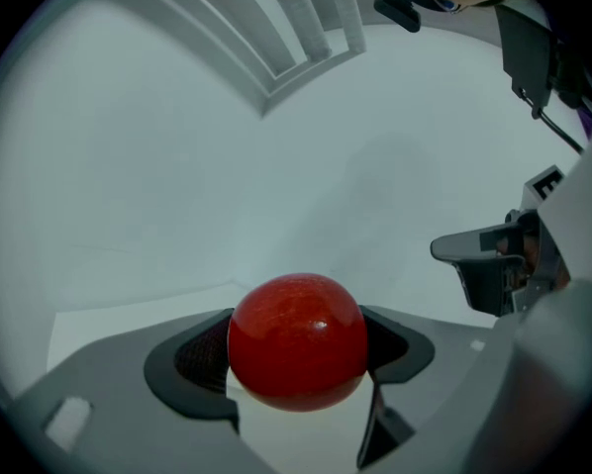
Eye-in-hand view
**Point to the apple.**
(x=298, y=335)

